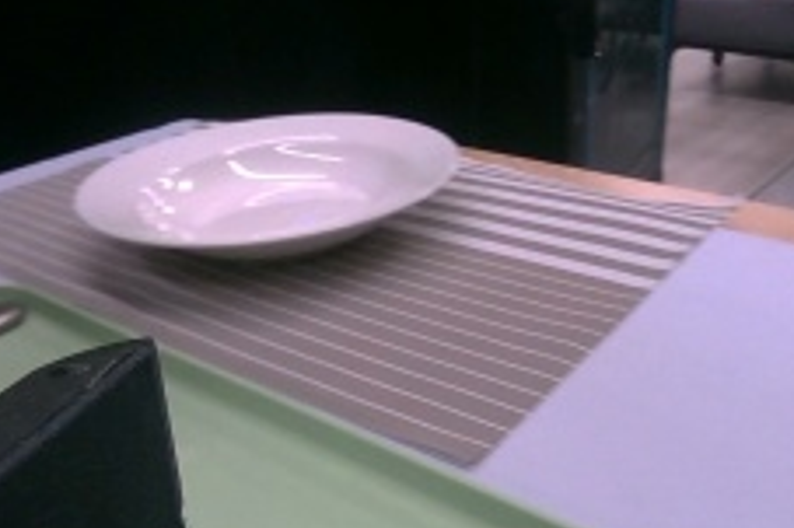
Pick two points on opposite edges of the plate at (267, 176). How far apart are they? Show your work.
True span ≈ 20.1 cm
Edge pixels: (75, 207), (454, 169)
Span in the image = √((454 - 75)² + (207 - 169)²) = 381 px
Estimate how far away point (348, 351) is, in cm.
33.4
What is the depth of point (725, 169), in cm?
251.9
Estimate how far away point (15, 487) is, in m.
0.06
